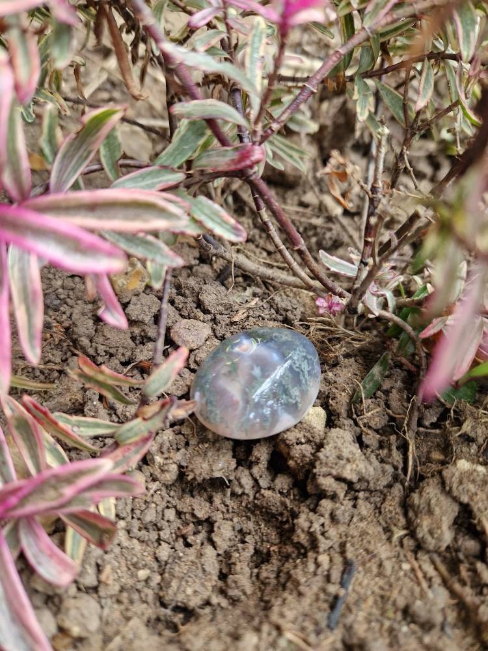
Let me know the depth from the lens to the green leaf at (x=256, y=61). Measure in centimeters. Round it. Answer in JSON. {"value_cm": 22}
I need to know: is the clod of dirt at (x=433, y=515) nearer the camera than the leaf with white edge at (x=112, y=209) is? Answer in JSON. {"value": false}
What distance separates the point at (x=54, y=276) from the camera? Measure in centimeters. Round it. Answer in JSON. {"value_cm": 28}
